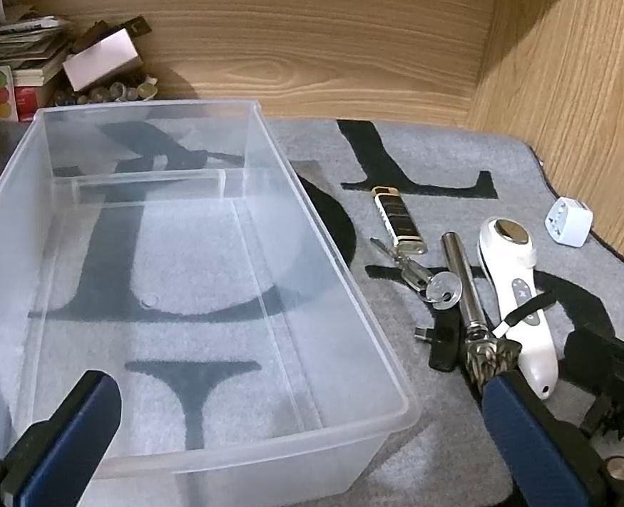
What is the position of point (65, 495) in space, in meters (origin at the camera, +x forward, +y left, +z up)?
(0.069, 0.050, -0.050)

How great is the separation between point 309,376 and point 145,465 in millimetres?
117

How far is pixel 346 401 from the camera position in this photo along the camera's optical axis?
16.8cm

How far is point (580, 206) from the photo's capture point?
0.345m

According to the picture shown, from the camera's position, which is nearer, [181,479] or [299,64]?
[181,479]

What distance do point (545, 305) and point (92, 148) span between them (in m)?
0.335

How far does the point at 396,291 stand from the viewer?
11.06 inches

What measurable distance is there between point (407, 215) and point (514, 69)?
0.296 m

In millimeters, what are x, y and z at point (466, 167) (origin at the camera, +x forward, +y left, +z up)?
(452, -169, 94)

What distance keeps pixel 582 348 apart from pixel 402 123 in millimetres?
400

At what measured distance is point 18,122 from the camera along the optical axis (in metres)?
0.333

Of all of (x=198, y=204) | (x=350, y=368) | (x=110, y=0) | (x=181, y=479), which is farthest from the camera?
(x=110, y=0)

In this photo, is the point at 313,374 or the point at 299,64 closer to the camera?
the point at 313,374

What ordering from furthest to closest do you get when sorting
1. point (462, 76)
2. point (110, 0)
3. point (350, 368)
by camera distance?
1. point (462, 76)
2. point (110, 0)
3. point (350, 368)

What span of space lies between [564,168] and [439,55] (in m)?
0.224

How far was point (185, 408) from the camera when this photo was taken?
190mm

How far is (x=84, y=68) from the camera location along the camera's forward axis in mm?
357

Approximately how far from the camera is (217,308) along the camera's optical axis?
245 mm

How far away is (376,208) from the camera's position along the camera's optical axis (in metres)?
0.360

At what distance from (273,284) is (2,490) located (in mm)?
215

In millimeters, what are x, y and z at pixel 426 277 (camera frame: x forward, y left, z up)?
(288, -77, -16)

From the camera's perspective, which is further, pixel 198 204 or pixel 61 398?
pixel 198 204

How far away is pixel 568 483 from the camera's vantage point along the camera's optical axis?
0.063 metres
